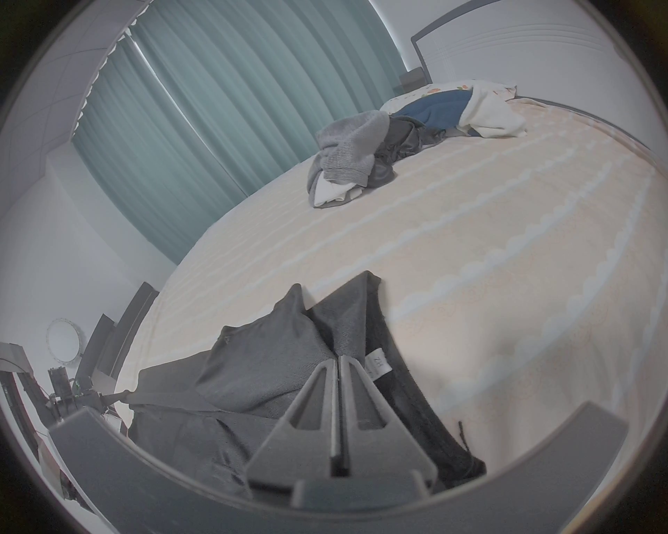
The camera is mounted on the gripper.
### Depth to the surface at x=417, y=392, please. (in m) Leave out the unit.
0.097

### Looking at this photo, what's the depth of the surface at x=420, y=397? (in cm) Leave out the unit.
9.4

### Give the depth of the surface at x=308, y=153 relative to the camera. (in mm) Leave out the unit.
1335

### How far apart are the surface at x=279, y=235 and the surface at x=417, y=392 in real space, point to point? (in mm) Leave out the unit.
359

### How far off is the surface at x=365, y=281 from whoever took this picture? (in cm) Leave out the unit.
15.5

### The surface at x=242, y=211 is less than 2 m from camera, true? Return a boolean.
true

